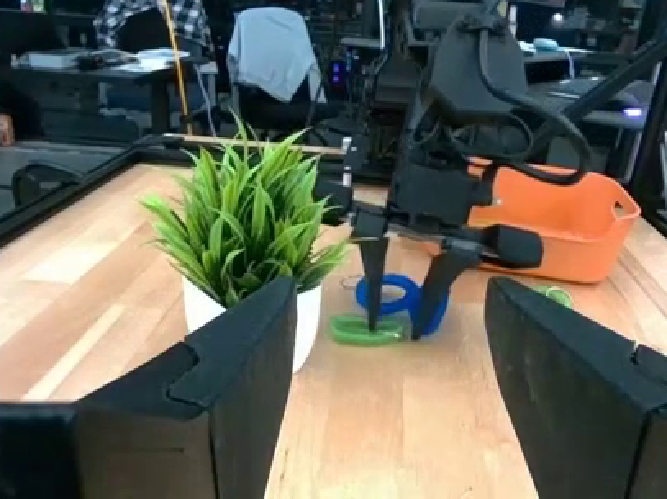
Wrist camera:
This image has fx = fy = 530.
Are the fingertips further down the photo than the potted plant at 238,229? Yes.
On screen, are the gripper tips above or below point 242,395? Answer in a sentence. In the image, the gripper tips are above point 242,395.
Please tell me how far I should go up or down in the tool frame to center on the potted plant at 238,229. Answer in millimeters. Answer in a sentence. Move 55 mm down.
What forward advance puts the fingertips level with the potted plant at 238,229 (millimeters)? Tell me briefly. Estimated 176 mm.
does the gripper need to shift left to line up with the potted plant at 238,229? Yes.
